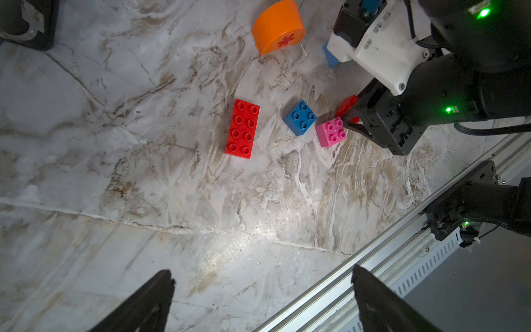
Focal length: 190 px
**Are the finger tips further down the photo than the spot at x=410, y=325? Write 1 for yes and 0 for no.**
0.

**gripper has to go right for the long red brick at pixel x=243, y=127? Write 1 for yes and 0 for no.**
0

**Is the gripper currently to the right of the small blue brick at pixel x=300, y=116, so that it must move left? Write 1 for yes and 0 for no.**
0

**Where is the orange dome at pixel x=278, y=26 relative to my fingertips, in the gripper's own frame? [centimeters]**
It's 1.9 centimetres right, 13.2 centimetres up and 20.8 centimetres forward in the gripper's frame.

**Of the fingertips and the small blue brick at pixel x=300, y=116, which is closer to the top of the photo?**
The small blue brick at pixel x=300, y=116 is closer to the top edge than the fingertips.

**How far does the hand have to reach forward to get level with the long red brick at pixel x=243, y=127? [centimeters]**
About 16.5 centimetres.

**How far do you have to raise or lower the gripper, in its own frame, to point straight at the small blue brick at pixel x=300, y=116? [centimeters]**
Offset is 3.7 centimetres up.

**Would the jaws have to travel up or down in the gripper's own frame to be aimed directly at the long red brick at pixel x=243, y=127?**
Go up.

